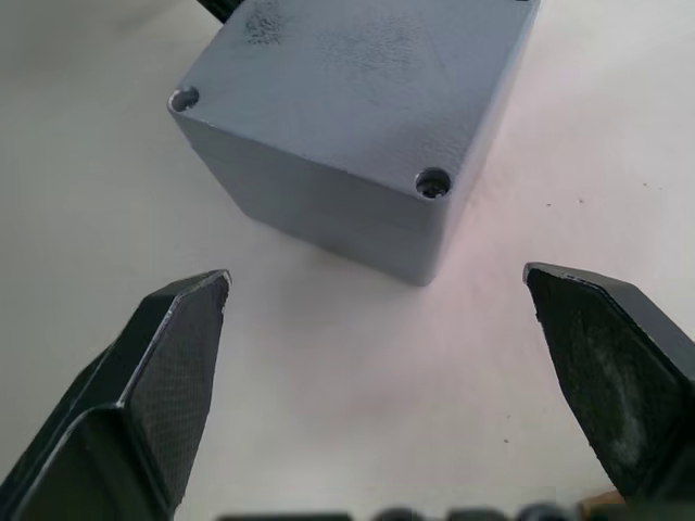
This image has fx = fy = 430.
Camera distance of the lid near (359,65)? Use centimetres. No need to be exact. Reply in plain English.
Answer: Depth: 11 centimetres.
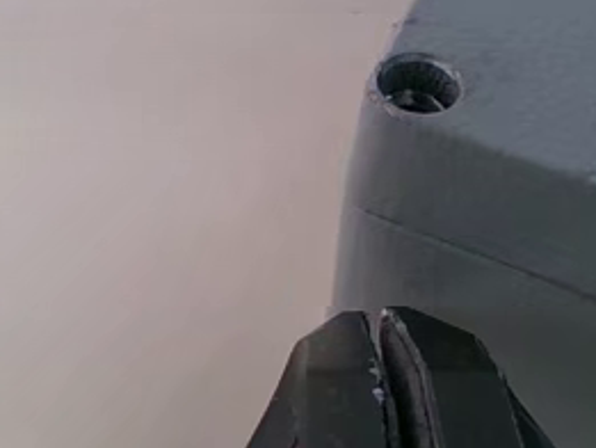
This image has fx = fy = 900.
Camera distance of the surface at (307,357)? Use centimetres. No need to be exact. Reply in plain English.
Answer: Depth: 8 centimetres.
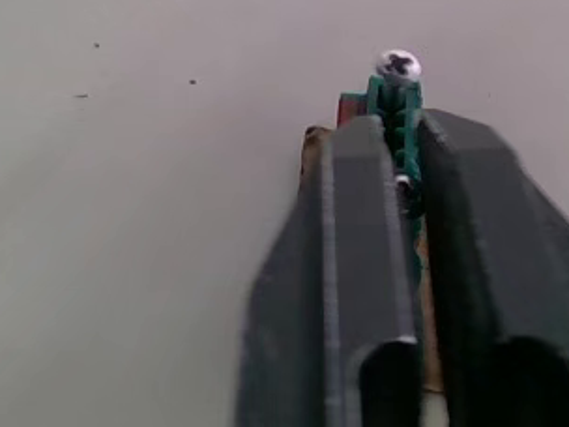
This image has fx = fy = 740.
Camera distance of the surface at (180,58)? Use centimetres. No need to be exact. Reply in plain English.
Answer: Depth: 15 centimetres.
